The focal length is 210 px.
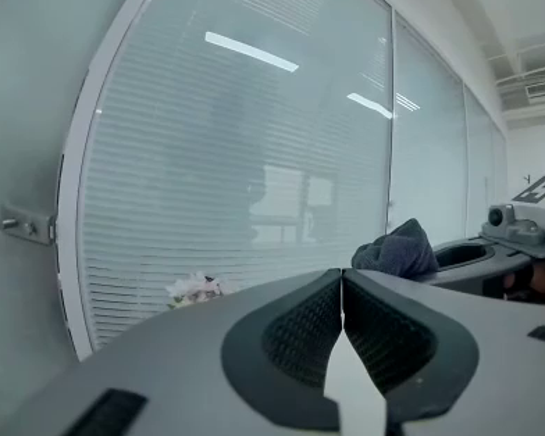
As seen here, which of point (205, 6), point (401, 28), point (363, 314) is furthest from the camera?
point (401, 28)

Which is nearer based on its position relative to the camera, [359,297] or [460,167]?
[359,297]

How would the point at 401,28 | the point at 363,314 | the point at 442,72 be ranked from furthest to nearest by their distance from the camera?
the point at 442,72, the point at 401,28, the point at 363,314

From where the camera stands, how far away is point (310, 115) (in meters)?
0.641

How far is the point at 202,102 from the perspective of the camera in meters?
0.533

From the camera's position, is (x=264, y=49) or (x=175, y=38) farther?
(x=264, y=49)

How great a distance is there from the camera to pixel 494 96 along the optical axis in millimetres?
1342

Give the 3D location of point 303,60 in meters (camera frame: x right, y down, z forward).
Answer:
(0.077, -0.536, 0.592)

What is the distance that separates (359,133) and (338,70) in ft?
0.884

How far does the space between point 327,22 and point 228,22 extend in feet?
1.320

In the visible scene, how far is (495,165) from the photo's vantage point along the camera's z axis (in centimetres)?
141.9

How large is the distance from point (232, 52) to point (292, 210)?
52.4 centimetres

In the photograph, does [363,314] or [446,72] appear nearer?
[363,314]

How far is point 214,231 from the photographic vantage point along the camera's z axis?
23.97 inches

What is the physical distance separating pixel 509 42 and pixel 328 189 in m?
3.040

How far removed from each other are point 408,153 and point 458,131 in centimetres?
74.2

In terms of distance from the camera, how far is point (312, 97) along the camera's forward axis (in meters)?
0.630

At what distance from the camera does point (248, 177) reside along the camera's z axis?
613 mm

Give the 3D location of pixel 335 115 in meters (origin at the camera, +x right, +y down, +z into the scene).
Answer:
(0.214, -0.366, 0.670)

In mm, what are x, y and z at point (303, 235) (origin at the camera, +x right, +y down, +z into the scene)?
(100, 59, 703)

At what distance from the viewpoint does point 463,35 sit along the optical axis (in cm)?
96.2

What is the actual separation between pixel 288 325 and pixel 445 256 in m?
0.173

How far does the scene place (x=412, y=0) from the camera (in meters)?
0.692
